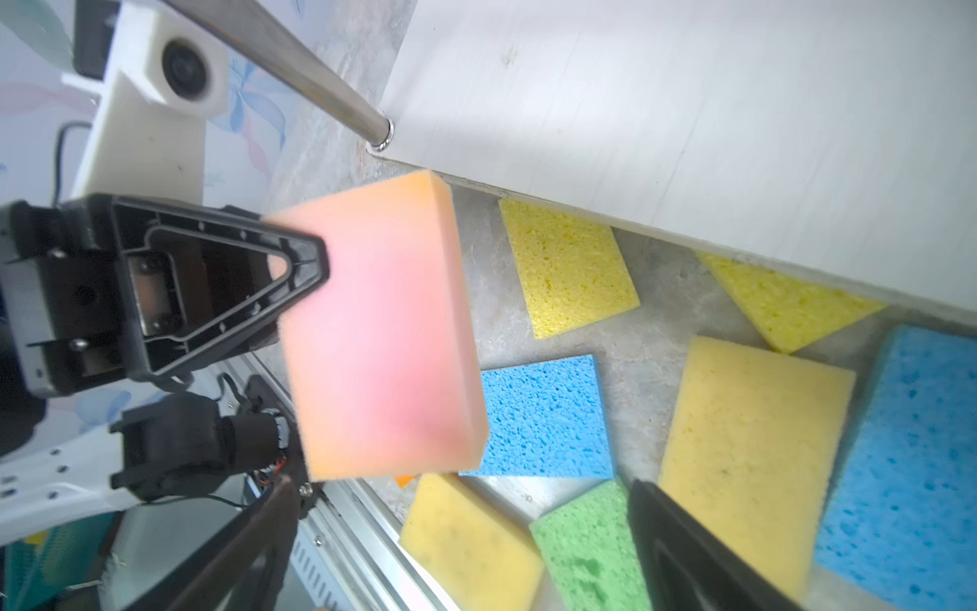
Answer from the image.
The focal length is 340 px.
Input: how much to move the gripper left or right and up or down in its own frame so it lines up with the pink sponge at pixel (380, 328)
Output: left: 3.3 cm; up: 2.5 cm
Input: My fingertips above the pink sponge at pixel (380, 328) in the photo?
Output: no
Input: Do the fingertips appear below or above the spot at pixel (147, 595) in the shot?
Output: above
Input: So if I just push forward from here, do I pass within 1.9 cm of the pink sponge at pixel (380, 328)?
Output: no
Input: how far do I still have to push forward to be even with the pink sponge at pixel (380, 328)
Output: 4.6 cm
